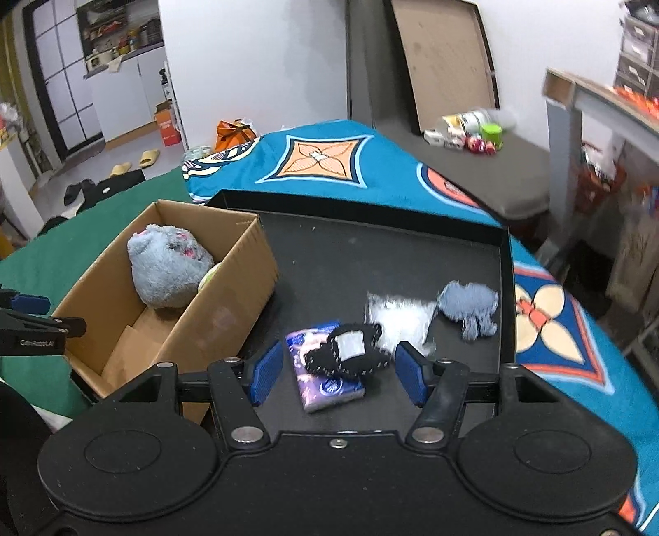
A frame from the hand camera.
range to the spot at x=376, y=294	30.8 cm
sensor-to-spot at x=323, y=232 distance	37.6 cm
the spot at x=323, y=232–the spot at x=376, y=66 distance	49.4 cm
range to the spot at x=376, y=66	59.4 cm
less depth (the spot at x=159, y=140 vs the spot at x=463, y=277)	the spot at x=463, y=277
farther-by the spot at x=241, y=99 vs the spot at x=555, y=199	82.7 cm
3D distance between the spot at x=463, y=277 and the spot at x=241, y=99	138.9 cm
